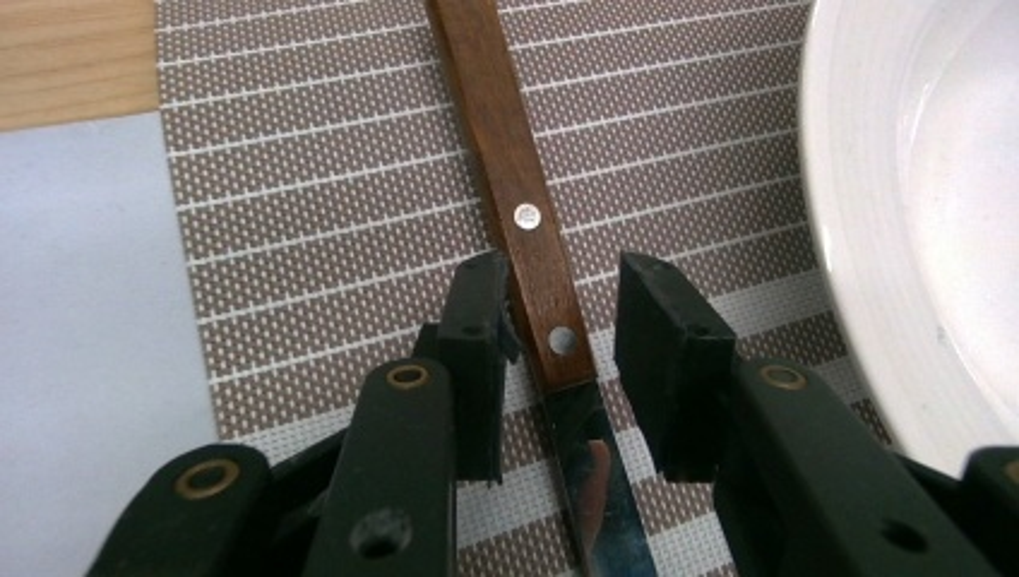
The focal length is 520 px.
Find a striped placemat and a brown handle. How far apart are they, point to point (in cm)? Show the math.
Striped placemat: pixel (323, 186), depth ~ 11.8 cm
Brown handle: pixel (556, 313), depth ~ 11.0 cm
Difference in the image plane ~ 5.9 cm
Depth difference = 11.8 - 11.0 = 0.8 cm
Total distance = sqrt(difference in the image plane**2 + depth difference**2) = sqrt(5.9**2 + 0.8**2) = 6.0 cm
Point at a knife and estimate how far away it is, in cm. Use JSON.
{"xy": [606, 527], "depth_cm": 10.6}
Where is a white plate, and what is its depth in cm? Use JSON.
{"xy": [912, 63], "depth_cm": 11.7}
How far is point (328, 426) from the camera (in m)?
0.106
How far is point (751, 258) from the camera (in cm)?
12.9
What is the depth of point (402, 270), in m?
0.116
